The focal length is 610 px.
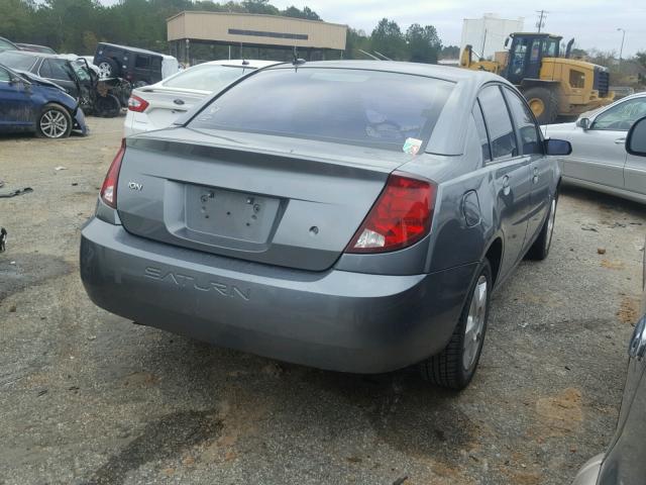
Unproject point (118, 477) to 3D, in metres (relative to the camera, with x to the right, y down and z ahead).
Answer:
(-0.80, 0.91, 2.38)

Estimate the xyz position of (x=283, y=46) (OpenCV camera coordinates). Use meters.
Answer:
(-3.99, -19.52, 61.00)

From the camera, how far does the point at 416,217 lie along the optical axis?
241 cm

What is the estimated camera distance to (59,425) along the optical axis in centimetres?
269

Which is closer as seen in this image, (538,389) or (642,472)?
(642,472)

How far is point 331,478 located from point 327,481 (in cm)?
3

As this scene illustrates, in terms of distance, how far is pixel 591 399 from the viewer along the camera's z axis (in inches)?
126

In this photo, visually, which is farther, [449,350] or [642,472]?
[449,350]

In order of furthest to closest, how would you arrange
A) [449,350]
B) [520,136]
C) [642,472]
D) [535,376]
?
[520,136] > [535,376] > [449,350] > [642,472]

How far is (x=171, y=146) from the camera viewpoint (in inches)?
108

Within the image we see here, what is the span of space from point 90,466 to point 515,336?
8.67ft

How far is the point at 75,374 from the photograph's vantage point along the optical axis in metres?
3.13

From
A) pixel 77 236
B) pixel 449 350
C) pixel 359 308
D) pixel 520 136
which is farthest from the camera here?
pixel 77 236

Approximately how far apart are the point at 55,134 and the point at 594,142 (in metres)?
9.44

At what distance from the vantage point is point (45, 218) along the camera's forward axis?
5.96 m

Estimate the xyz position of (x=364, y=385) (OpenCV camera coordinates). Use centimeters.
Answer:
(22, 74, 318)

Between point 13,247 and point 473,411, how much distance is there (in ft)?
13.0

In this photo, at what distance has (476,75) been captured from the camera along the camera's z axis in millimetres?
3582

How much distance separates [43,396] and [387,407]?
1.65 m

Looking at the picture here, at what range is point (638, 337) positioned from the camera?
151 centimetres

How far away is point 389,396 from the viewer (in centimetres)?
308

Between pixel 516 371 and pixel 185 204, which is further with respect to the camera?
pixel 516 371

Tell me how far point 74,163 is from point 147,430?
7535mm
